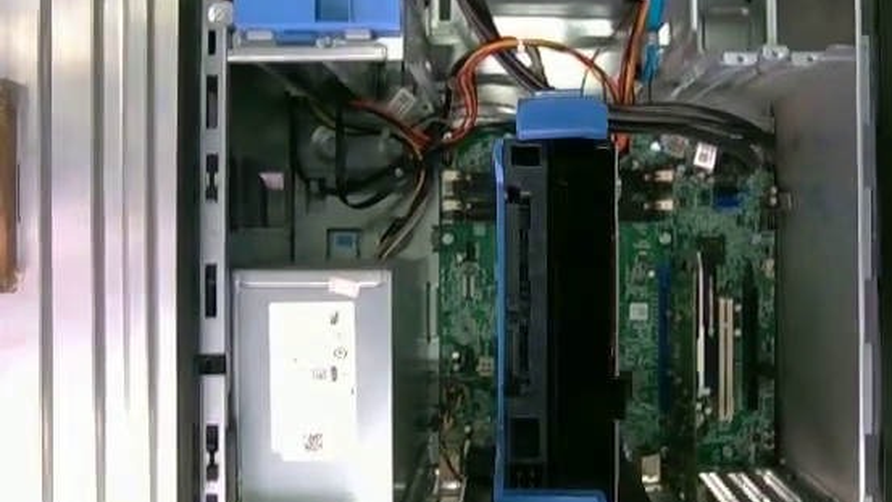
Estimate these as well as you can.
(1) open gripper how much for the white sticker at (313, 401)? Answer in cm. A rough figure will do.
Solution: Roughly 4 centimeters.
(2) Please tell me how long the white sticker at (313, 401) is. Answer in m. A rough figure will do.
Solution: Roughly 0.08 meters.
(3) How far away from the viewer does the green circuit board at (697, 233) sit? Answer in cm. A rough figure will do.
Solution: Roughly 46 centimeters.
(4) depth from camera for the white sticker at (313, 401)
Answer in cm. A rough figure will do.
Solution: Roughly 32 centimeters.
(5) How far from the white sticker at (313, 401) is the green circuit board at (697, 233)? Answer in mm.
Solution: Roughly 284 millimeters.
